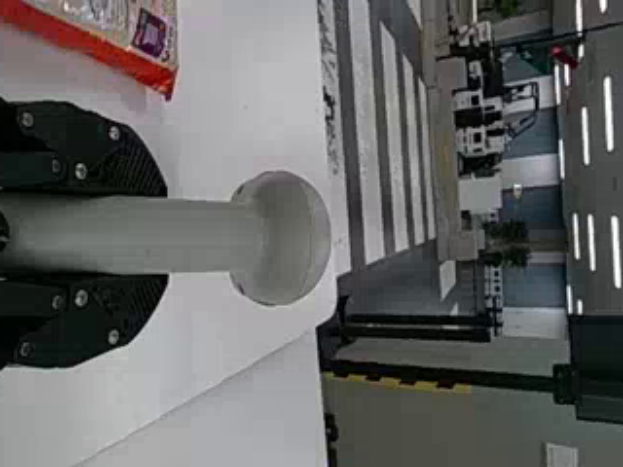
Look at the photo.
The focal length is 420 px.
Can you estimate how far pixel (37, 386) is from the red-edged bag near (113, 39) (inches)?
A straight line from the red-edged bag near (113, 39) to pixel (37, 386) would be 8.8 in long.
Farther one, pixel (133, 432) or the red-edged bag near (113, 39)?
Between pixel (133, 432) and the red-edged bag near (113, 39), the object deeper in the scene is pixel (133, 432).
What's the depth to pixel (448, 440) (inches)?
Along the camera's viewing axis, pixel (448, 440) is 85.3 in out.
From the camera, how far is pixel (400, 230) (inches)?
The distance between the lens and pixel (400, 230) is 170.2 in.
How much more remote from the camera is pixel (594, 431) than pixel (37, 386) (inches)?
The extra depth of pixel (594, 431) over pixel (37, 386) is 65.3 in.
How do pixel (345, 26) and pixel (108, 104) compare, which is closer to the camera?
In this photo, of pixel (345, 26) and pixel (108, 104), the one closer to the camera is pixel (108, 104).
